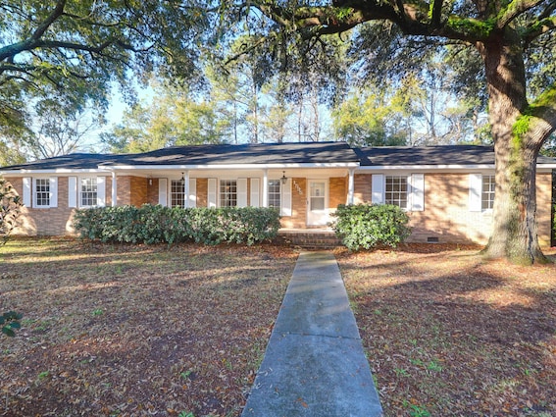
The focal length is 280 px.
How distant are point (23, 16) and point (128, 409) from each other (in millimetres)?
12703

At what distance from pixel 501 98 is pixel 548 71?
16.2 ft

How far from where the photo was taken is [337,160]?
9.04m

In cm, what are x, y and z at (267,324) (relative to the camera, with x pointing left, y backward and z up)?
(14, -356, -149)

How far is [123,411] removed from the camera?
2103mm

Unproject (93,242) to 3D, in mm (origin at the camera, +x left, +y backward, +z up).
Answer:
(6314, -9489, -1176)

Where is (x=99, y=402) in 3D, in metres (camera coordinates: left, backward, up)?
(1.40, -2.18, -1.53)

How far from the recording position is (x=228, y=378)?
8.15ft

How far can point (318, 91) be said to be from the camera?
10.6m

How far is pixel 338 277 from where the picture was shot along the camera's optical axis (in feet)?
18.9

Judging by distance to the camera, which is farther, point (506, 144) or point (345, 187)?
point (345, 187)

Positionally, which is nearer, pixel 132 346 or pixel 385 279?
pixel 132 346

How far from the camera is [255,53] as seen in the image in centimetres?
849

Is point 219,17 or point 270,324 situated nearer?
point 270,324

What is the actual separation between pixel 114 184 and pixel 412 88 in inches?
486

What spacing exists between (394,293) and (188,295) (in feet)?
11.3

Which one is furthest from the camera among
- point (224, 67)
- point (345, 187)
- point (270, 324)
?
point (345, 187)

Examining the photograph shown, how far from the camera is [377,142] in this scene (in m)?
20.1

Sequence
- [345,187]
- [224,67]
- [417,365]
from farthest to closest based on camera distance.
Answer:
[345,187] → [224,67] → [417,365]

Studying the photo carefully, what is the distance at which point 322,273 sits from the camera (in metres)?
6.06

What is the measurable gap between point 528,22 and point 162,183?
14.0 meters

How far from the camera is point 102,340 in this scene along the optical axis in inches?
121

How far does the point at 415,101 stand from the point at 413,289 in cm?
2398
